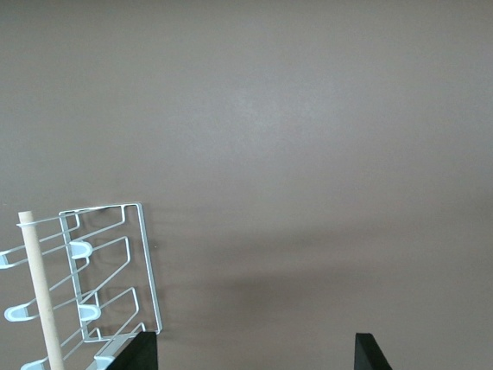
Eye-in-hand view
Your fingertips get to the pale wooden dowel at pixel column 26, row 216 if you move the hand 27.0 cm left, 3.8 cm up and 20.7 cm forward.
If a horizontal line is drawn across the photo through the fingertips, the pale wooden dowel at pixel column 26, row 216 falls above it.
